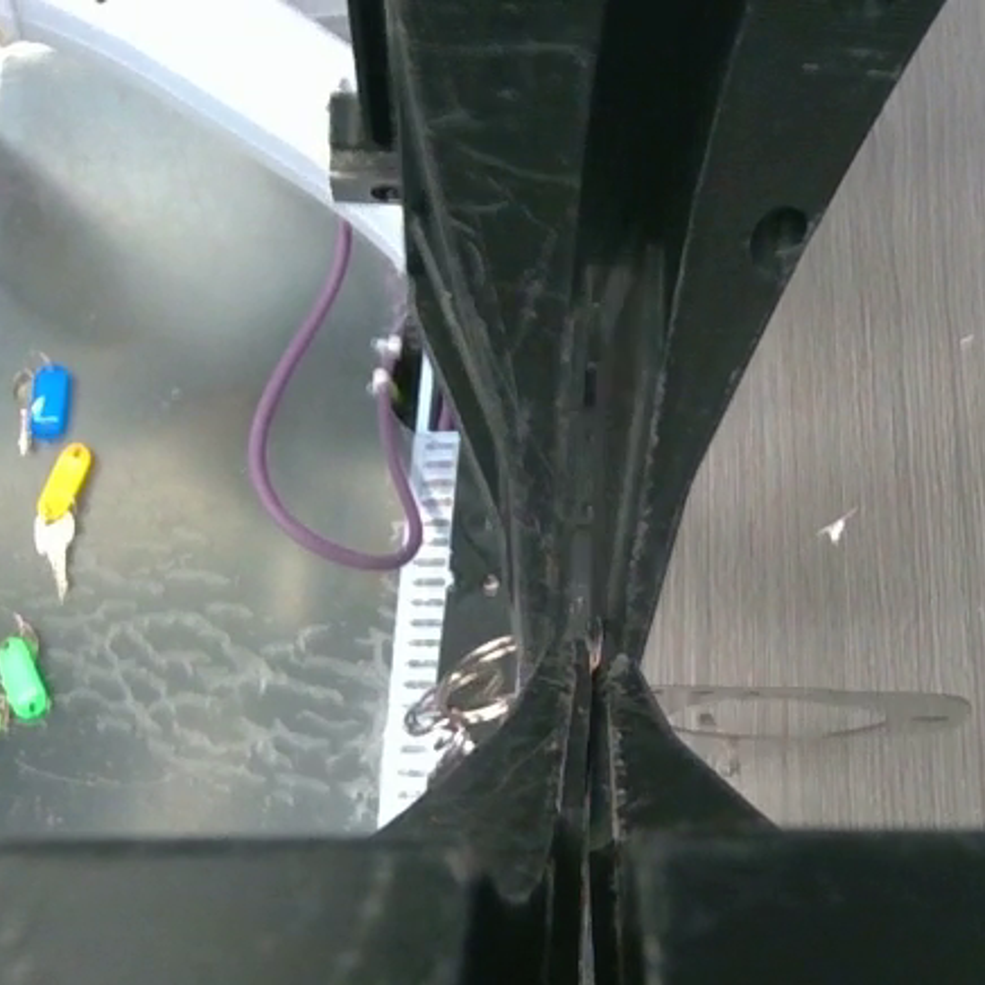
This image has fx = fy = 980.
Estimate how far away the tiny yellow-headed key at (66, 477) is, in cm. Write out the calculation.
Real span ≈ 4.9 cm
Endpoints: (45, 521), (82, 446)
Span in pixels = √((82 − 45)² + (521 − 446)²) = 84 px
Depth = focal length × real span ÷ span in pixels = 980 × 4.9 ÷ 84 = 57.2 cm
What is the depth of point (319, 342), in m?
0.573
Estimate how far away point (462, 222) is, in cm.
11.7
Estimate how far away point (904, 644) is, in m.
0.469
